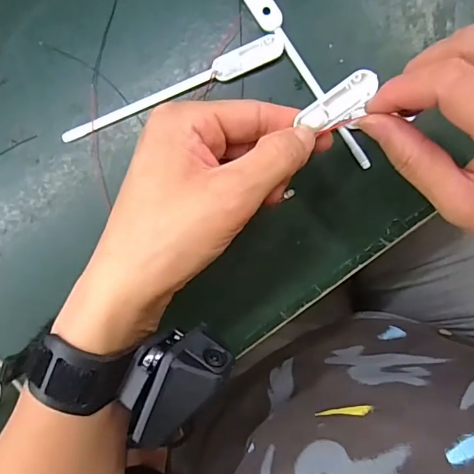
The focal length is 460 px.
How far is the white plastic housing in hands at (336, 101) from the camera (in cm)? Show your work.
Opposite edges: (296, 126), (372, 71)
Real size ≈ 4.6 cm
Apparent size = sqrt((372 - 296)^2 + (126 - 71)^2) = 94 px
Distance = focal length * real size / apparent size = 460 * 4.6 / 94 = 22.5 cm
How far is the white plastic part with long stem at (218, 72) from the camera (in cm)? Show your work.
Opposite edges: (71, 141), (282, 41)
Real size ≈ 14.4 cm
Apparent size = sqrt((282 - 71)^2 + (141 - 41)^2) = 233 px
Distance = focal length * real size / apparent size = 460 * 14.4 / 233 = 28.4 cm
